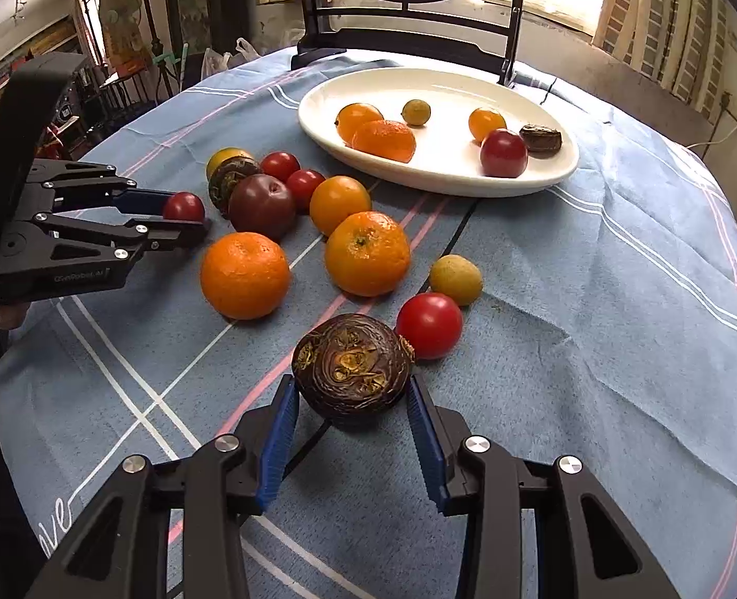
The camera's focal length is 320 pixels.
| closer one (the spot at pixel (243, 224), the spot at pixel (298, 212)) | spot at pixel (243, 224) |
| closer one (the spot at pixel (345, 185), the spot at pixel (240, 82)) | spot at pixel (345, 185) |
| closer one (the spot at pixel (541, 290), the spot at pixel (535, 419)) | spot at pixel (535, 419) |
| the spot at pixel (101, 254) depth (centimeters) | 11.0 |
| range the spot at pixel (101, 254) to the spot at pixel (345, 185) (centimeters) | 13.7 |
